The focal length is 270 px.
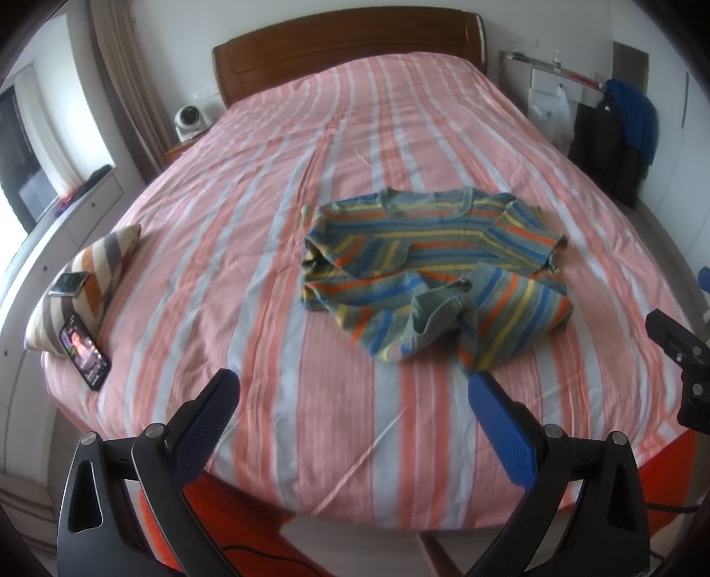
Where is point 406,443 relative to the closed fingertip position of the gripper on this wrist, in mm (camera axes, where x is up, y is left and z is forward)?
(-112, -52, 112)

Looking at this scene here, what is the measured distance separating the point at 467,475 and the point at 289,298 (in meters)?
0.305

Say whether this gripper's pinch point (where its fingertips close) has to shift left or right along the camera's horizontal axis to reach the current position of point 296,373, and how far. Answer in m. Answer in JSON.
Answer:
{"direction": "left", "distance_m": 0.065}

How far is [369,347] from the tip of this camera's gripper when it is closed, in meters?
0.170

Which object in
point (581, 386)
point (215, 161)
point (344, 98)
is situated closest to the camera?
point (581, 386)

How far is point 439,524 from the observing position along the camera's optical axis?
0.201m

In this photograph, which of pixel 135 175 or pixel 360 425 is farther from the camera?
pixel 135 175

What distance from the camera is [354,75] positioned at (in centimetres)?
115.9

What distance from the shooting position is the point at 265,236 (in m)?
0.459

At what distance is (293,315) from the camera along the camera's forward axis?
1.130 ft

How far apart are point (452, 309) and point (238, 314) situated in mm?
282

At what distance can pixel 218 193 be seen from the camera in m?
0.609

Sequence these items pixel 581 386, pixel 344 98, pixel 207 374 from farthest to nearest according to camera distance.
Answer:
pixel 344 98
pixel 207 374
pixel 581 386

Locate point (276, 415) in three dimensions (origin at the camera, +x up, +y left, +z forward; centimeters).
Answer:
(-13.1, 8.5, 27.4)

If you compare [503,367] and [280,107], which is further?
[280,107]

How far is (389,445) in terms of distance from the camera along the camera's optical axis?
9.60 inches

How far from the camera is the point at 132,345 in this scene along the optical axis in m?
0.346

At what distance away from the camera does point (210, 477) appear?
0.244 meters

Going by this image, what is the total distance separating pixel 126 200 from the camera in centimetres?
155.3

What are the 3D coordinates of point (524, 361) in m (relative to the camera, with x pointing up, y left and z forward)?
(-0.075, -0.193, 0.263)

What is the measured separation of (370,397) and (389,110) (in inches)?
41.31

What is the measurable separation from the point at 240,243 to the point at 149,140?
85.40 inches

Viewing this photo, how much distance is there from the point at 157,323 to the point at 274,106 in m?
1.367

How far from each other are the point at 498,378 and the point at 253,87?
2.089 m

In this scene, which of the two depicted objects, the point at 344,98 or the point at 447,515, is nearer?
the point at 447,515

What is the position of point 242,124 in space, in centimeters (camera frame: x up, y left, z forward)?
(84.7, 55.0, 108.7)

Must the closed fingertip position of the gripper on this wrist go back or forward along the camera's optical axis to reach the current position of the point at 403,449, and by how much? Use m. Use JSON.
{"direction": "forward", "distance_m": 0.109}
